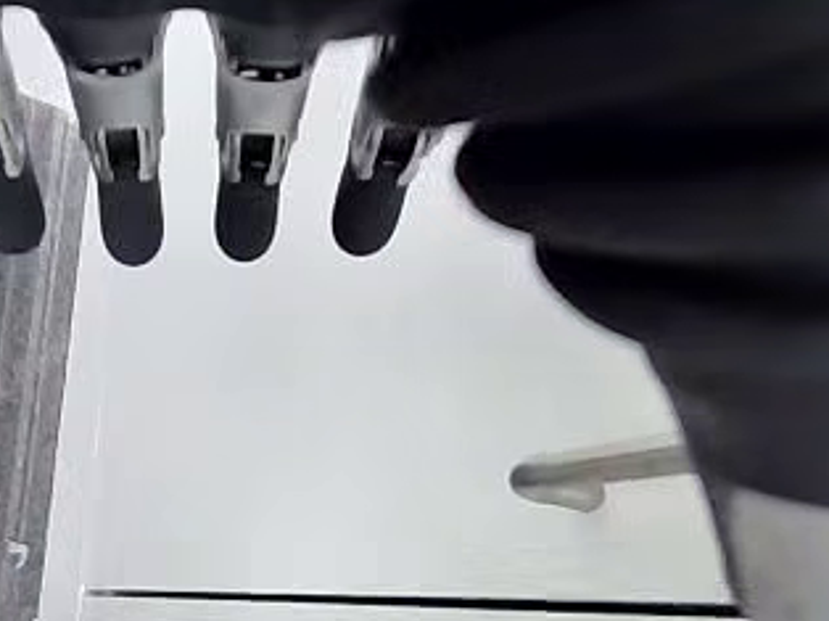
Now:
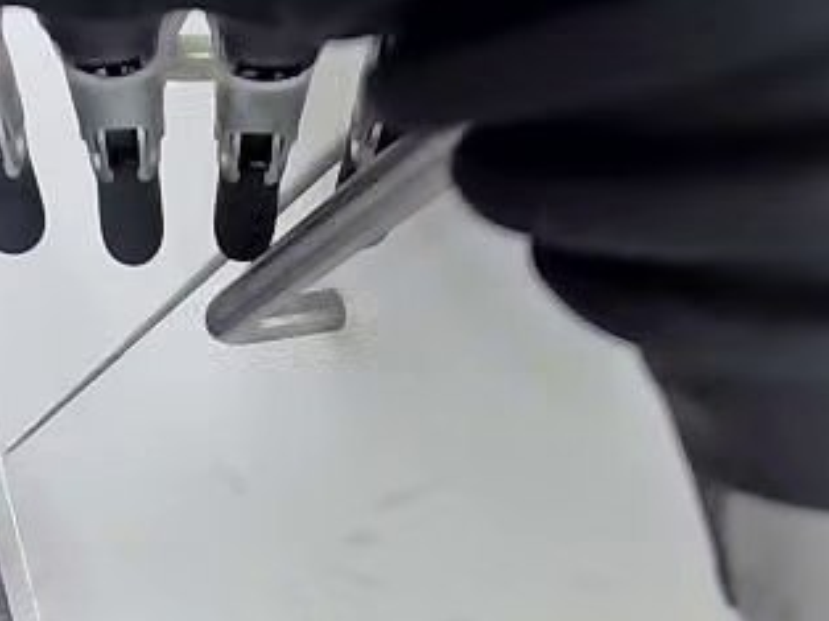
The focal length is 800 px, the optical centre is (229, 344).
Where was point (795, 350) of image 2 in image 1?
on the gripper
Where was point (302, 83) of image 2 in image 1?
on the gripper
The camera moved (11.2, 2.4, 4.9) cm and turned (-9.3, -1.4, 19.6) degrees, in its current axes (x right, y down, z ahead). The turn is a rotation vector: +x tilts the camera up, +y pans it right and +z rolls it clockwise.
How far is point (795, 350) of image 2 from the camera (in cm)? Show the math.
Same point in image 1: it moves with the camera, so can't triangulate
Depth by eye ≈ 6.0 cm
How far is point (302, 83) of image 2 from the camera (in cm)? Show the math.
Same point in image 1: it moves with the camera, so can't triangulate
Depth by eye ≈ 13.7 cm
